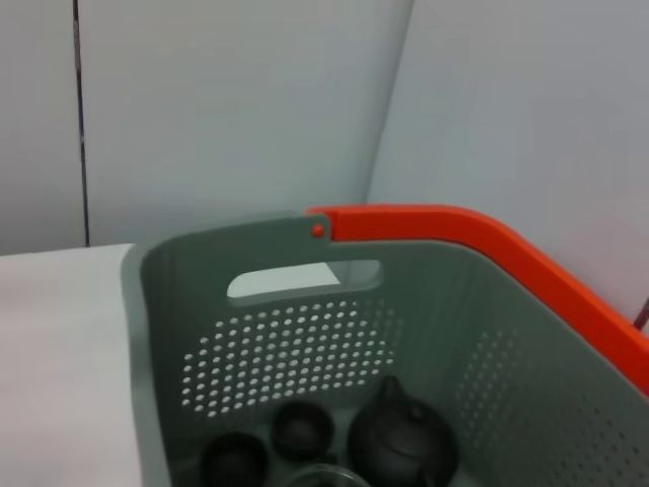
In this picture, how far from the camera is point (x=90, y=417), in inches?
18.4 inches.
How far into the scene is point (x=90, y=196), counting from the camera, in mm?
678 millimeters.
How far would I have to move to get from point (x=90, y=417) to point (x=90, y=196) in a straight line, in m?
0.292 meters.
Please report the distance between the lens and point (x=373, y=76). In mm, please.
715 millimeters.
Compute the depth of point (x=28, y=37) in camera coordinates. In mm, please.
567 millimeters.
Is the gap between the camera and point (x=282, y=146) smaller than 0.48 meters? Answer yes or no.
No.
